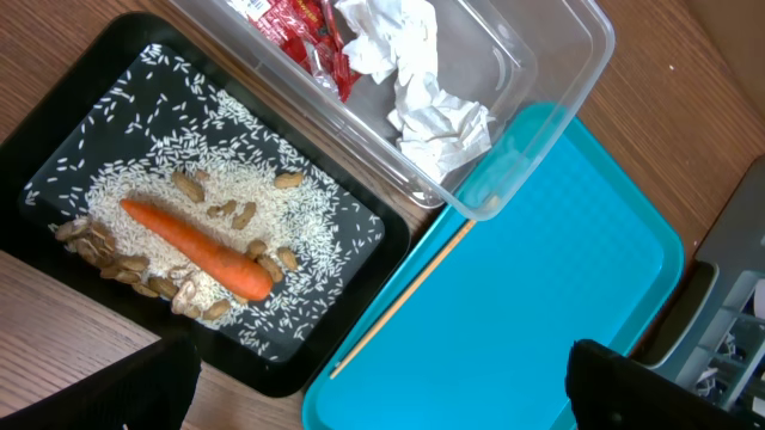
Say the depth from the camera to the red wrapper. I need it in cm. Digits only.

30.4

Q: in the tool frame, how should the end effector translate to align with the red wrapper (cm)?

left 6.7 and up 7.1

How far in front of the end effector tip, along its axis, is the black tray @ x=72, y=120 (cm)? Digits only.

21.3

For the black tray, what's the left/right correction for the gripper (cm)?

left 22.9

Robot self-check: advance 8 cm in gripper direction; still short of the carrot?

yes

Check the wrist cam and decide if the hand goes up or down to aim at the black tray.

up

